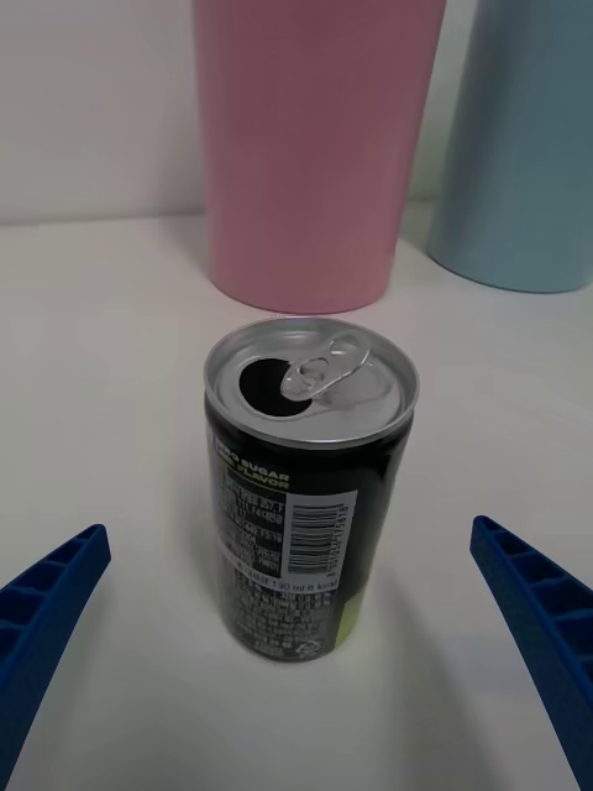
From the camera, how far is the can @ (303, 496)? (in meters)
0.109 m or so.
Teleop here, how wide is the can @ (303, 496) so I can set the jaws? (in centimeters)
roughly 4.7 cm
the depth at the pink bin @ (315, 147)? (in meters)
Roughly 0.289 m from the viewpoint.
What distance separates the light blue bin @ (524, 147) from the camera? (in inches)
The camera is 13.9 in from the light blue bin @ (524, 147).
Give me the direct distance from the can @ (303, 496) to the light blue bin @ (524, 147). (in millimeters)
Looks like 360 mm.
